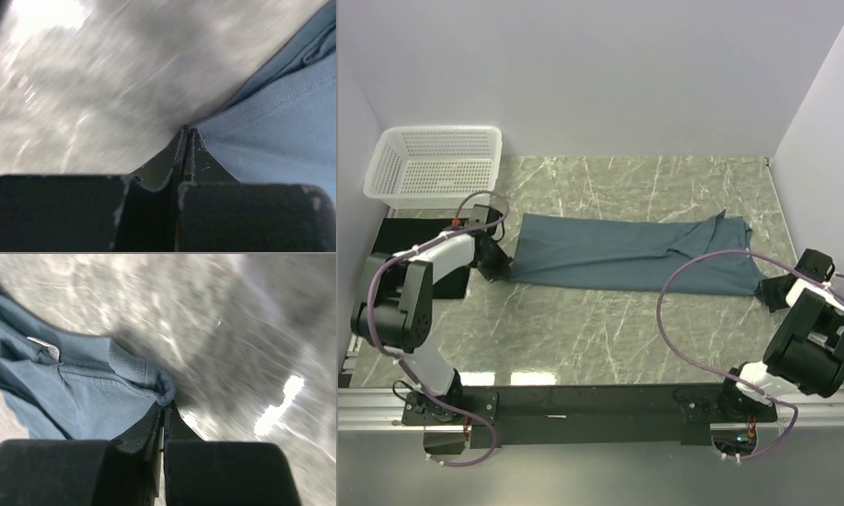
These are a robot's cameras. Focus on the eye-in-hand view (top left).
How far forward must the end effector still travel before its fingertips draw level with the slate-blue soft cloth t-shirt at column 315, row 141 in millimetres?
10 mm
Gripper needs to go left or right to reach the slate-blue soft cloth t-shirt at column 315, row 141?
right
